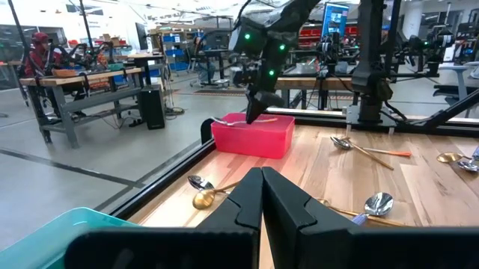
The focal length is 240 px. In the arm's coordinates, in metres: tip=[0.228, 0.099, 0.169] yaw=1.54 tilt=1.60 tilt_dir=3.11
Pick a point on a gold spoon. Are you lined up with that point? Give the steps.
Gold spoon: pixel (203, 199)
Spot straight below the gripper: below the image
Gap right in the image: about -0.083 m
Gap up in the image: about 0.251 m
Image right, in the arm's axes = (cos(yaw), sin(yaw)) = (cos(1.54), sin(1.54)) = (0.031, 1.000)
Image up, in the arm's axes = (-sin(yaw), cos(yaw)) = (-1.000, 0.031)
Move = gap right * image right + gap up * image up = -0.083 * (0.031, 1.000) + 0.251 * (-1.000, 0.031) = (-0.254, -0.075) m
New position = tip + move = (0.228, 0.099) + (-0.254, -0.075) = (-0.026, 0.024) m
Length of the move = sqrt((-0.254)^2 + (-0.075)^2) = 0.265 m
Lined up (within 0.02 m)? 0.265 >= 0.02, so no
